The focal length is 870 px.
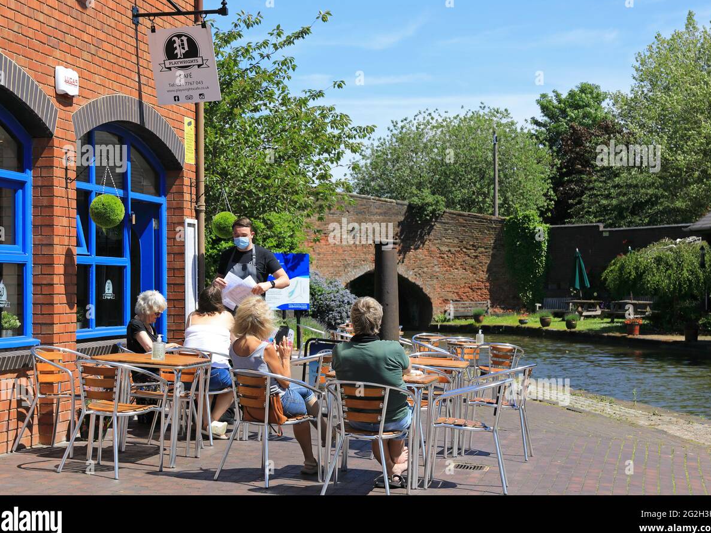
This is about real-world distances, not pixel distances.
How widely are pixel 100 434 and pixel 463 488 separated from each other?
251cm

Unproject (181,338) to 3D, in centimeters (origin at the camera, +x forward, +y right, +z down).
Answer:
(931, -185, 77)

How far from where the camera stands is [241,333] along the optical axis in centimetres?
598

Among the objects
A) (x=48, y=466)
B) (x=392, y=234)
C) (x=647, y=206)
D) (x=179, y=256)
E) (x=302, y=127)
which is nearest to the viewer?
(x=48, y=466)

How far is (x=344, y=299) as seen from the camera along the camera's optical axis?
2083 cm

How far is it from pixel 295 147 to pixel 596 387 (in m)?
7.03

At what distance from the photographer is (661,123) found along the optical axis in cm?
3848

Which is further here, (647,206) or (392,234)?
(647,206)

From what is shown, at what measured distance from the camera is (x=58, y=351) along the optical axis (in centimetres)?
690

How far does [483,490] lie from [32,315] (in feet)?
12.7

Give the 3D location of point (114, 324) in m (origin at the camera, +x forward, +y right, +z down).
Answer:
(8.52, -2.35, 0.56)

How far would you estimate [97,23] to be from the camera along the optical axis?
25.6 feet

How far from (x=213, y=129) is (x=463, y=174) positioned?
1188 inches

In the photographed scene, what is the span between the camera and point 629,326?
25.2 m

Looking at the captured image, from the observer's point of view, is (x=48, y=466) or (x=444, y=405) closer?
(x=48, y=466)

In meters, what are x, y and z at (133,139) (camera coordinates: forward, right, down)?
(8.73, -2.23, -1.27)

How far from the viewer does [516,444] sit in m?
7.48

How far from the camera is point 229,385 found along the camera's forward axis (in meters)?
7.30

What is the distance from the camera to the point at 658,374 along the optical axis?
16648 millimetres

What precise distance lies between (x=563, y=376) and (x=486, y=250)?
2118cm

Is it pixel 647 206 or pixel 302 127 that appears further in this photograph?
pixel 647 206

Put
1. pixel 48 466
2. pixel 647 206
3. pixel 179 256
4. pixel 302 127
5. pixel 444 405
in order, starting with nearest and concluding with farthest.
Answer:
pixel 48 466, pixel 444 405, pixel 179 256, pixel 302 127, pixel 647 206
